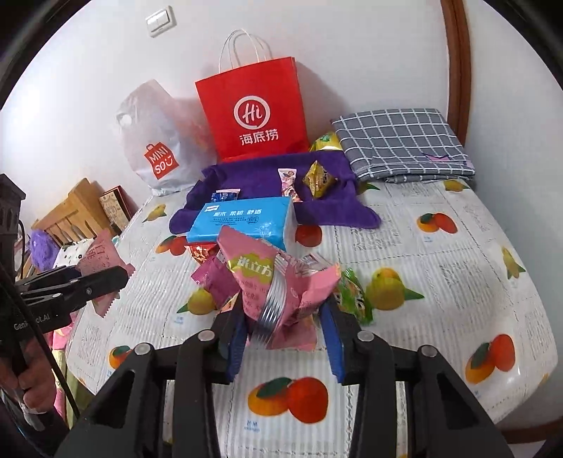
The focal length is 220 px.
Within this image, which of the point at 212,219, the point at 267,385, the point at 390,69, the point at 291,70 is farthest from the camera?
the point at 390,69

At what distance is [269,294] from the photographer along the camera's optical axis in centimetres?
9.8

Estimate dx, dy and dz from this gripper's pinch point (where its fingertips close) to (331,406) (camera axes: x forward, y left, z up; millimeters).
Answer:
(36, -44, -129)

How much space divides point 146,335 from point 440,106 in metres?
0.872

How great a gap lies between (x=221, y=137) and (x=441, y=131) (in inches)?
22.94

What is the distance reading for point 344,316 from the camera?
0.301ft

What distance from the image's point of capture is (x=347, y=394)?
172 millimetres

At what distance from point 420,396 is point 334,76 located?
0.615m

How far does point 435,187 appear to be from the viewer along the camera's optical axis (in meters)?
0.374

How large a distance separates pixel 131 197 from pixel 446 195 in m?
1.085

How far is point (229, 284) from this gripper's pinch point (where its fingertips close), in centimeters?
12.6

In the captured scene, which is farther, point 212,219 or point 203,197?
point 203,197

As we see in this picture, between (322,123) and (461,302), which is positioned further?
(322,123)

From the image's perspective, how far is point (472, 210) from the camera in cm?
30.3

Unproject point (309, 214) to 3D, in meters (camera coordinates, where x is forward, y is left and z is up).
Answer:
(0.345, -0.038, 0.041)

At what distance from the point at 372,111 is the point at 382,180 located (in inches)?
8.78

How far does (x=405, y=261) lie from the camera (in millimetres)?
269

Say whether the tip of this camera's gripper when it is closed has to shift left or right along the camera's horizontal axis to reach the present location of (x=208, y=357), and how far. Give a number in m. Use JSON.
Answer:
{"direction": "left", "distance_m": 0.030}

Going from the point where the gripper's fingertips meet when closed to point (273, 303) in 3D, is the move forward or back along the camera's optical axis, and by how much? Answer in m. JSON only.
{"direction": "back", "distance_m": 0.032}

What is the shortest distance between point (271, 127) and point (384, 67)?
356 millimetres

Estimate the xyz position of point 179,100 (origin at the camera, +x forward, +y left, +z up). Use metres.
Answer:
(0.481, 0.310, 0.405)

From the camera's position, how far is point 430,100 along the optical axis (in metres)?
0.425

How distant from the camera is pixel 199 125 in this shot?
536 mm

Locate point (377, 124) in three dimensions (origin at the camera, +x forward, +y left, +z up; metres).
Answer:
(0.462, -0.231, 0.294)

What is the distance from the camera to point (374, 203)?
1.194 feet

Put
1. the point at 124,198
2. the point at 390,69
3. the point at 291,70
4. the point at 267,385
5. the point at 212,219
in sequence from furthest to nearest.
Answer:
the point at 124,198, the point at 390,69, the point at 291,70, the point at 212,219, the point at 267,385

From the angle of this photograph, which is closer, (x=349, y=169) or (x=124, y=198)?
(x=349, y=169)
